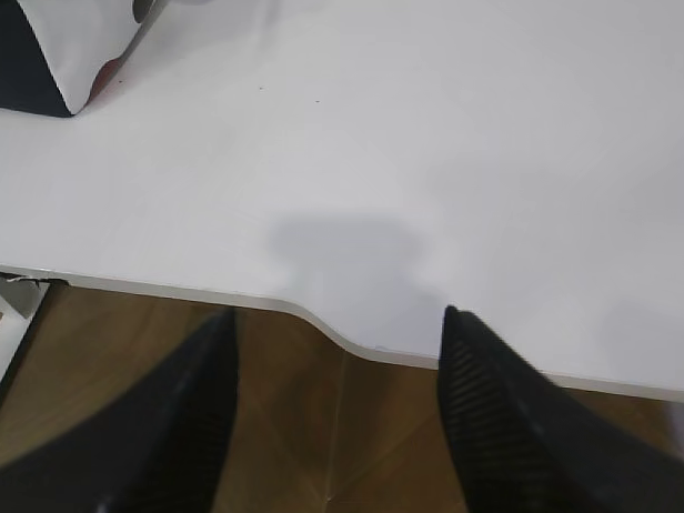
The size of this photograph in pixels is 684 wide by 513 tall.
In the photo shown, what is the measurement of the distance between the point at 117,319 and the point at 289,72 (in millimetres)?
896

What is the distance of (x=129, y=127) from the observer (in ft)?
1.375

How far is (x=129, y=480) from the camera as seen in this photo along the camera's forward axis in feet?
0.211

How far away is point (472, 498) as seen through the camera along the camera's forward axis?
0.336 feet

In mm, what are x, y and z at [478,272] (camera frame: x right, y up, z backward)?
(88, -10, -355)

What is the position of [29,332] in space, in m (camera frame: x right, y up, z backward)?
(-0.656, -0.159, -1.161)

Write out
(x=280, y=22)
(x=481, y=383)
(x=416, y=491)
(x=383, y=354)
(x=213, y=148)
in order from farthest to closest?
(x=416, y=491) → (x=280, y=22) → (x=213, y=148) → (x=383, y=354) → (x=481, y=383)

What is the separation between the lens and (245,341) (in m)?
1.162

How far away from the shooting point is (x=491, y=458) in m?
0.091

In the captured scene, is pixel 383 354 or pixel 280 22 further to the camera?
pixel 280 22

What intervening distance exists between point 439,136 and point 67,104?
28.5 centimetres

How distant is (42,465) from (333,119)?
0.384m

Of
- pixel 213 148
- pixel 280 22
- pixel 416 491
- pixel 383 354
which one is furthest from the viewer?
pixel 416 491

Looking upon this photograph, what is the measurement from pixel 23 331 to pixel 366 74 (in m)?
1.010

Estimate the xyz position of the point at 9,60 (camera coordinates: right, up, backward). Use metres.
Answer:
(-0.237, 0.140, -0.386)

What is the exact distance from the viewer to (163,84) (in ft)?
1.461

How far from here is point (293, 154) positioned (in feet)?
1.331

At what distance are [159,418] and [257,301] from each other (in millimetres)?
272

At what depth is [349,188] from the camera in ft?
1.277

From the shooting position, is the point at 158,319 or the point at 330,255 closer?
the point at 330,255

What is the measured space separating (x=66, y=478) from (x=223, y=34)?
1.573 feet

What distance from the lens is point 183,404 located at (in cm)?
8.5

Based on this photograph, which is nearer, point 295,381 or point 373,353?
point 373,353
